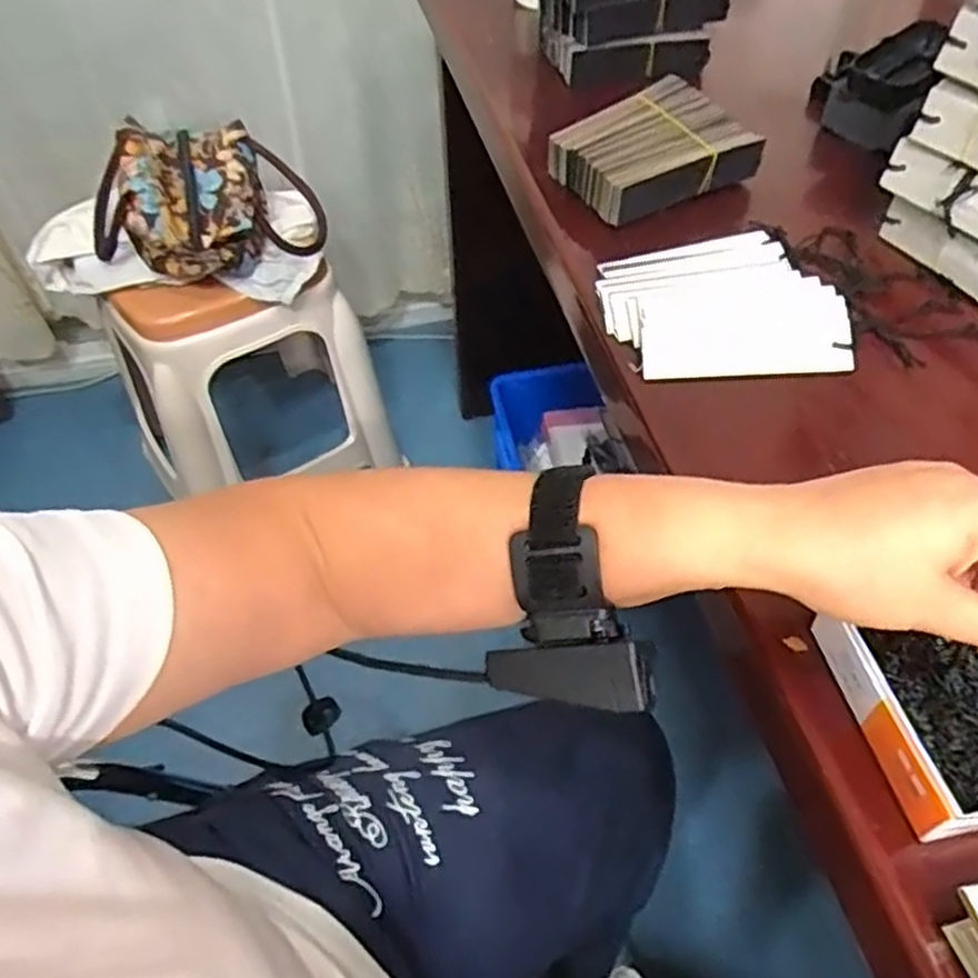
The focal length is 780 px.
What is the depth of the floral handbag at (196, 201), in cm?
96.3
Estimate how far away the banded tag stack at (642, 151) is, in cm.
58.8
